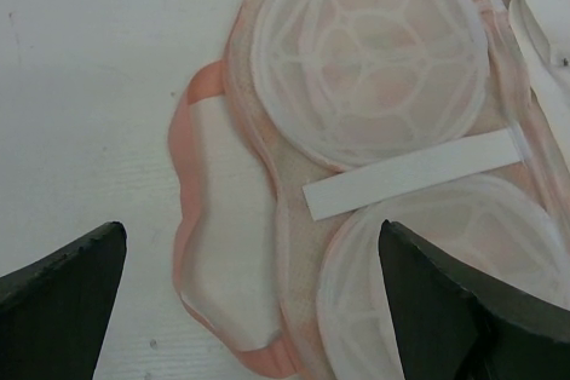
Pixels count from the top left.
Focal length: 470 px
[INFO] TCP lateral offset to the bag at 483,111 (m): right 0.134
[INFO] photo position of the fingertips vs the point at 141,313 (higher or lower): higher
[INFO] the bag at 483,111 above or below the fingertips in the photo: above
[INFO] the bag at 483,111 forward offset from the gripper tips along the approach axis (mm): 132
